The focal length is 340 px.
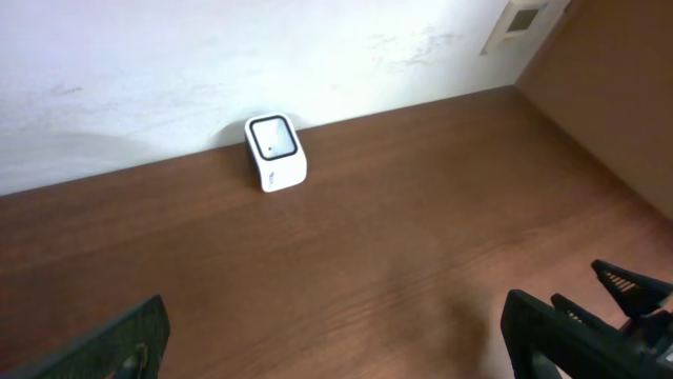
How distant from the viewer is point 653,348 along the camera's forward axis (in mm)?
366

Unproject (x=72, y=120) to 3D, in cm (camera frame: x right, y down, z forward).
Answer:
(-41.0, -10.8, 52.2)

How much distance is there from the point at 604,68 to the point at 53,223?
120.1 centimetres

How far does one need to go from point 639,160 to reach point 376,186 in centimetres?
66.5

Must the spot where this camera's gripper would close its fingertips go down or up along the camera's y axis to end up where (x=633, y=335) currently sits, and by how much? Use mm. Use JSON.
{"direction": "down", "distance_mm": 132}

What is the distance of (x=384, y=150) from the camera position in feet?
2.538

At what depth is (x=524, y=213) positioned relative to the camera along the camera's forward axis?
2.412 feet

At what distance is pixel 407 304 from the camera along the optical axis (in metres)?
0.563

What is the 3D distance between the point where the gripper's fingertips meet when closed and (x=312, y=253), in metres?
0.501

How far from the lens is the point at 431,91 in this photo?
887mm

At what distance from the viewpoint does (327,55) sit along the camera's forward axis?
647mm

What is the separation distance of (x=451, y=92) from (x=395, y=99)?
195mm

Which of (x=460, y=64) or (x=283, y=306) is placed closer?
(x=283, y=306)

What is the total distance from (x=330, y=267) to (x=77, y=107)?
46.5 cm

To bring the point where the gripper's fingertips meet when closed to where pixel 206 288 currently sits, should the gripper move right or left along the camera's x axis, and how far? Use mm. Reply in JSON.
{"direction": "left", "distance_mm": 199}

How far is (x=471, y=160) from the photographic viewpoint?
80.7 cm

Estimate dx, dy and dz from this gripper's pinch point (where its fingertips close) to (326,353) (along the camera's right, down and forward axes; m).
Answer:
(-0.015, 0.203, 0.400)

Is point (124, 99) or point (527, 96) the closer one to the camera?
point (124, 99)

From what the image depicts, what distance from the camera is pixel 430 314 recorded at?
22.04 inches

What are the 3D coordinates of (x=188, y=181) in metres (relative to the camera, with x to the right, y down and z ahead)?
(-0.276, -0.016, 0.632)

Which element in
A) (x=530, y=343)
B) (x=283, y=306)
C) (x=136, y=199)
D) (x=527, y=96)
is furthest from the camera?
(x=527, y=96)

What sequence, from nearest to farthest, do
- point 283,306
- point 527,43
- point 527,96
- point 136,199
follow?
point 283,306 < point 136,199 < point 527,43 < point 527,96

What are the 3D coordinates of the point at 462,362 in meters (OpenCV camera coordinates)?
(0.192, 0.265, 0.521)

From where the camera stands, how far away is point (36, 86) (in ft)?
1.525

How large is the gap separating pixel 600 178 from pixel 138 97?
1.041 m

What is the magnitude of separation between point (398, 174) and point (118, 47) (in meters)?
0.537

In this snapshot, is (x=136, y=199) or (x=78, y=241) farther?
(x=136, y=199)
